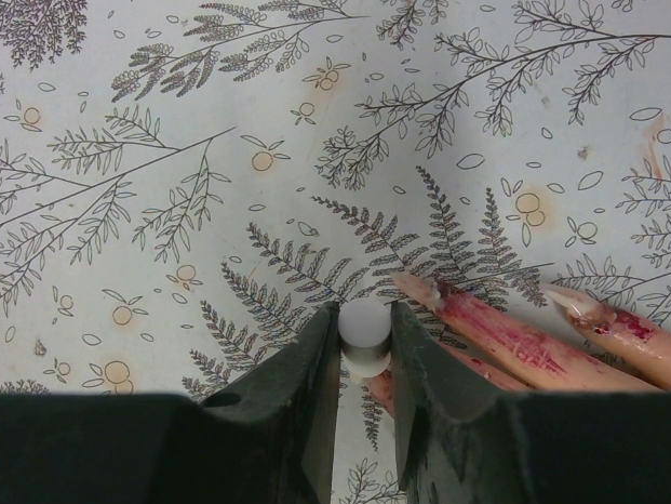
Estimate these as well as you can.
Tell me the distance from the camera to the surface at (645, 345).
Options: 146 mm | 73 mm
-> 146 mm
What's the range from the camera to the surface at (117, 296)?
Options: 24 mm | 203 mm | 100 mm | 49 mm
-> 203 mm
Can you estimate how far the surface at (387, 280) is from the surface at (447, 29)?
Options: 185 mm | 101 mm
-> 101 mm
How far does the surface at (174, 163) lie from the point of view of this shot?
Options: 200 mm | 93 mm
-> 200 mm
